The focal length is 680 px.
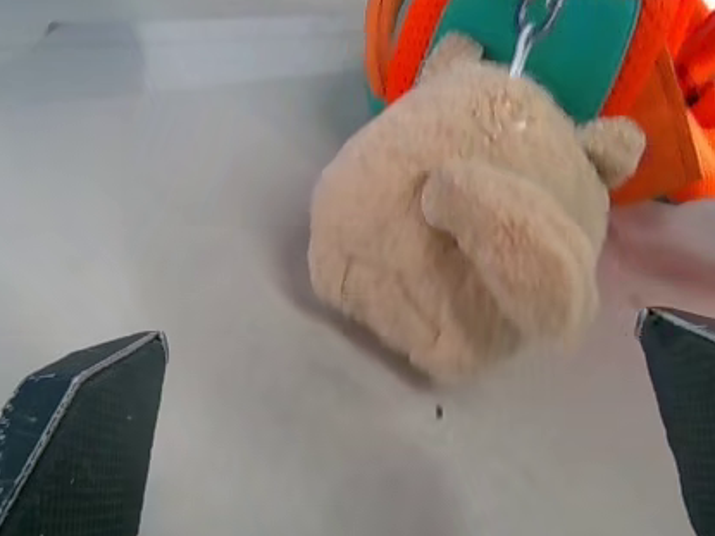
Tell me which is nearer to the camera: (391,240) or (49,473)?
(49,473)

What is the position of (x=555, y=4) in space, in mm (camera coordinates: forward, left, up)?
(182, -51, 69)

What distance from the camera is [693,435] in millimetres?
88

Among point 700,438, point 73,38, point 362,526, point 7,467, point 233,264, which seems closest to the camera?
point 7,467

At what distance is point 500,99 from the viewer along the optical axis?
164 mm

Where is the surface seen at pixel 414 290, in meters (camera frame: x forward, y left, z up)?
(0.162, -0.013, -0.005)

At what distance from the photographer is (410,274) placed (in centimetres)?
16.1

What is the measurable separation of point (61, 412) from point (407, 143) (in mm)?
110

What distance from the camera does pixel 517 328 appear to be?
0.501 ft

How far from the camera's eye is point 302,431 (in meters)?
0.152

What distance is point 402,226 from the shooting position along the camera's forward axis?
0.525 feet

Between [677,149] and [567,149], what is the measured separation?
70 mm

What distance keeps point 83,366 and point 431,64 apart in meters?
0.143

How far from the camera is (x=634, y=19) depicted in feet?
0.609

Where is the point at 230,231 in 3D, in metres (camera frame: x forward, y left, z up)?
(0.201, 0.038, 0.010)

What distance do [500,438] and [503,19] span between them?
11.0 centimetres

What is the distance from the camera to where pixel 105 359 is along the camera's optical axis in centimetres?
8.1

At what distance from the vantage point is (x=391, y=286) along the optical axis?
0.535ft

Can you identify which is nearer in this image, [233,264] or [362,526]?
[362,526]

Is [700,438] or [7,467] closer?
[7,467]

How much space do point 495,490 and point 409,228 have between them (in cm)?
6.4

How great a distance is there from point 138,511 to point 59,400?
0.98 inches

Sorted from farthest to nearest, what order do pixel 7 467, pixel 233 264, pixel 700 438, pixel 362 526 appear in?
1. pixel 233 264
2. pixel 362 526
3. pixel 700 438
4. pixel 7 467
